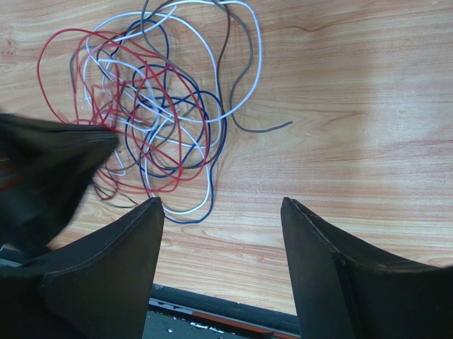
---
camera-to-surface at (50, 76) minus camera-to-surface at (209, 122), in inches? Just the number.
2.4
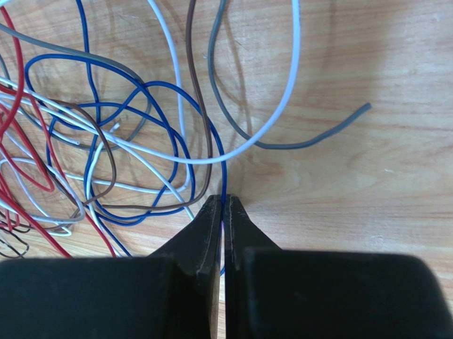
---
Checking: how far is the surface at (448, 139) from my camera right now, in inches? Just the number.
4.1
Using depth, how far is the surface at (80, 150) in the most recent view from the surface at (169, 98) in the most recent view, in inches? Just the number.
2.8
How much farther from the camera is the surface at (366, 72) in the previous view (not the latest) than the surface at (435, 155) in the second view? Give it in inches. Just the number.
4.1
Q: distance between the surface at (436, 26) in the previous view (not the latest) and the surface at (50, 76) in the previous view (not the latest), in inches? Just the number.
13.9
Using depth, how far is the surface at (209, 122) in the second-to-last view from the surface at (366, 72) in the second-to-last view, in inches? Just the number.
5.1
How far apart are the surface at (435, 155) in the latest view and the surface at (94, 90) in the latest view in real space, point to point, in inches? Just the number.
5.7
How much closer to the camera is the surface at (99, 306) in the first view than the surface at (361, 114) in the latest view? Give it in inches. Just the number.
1.4
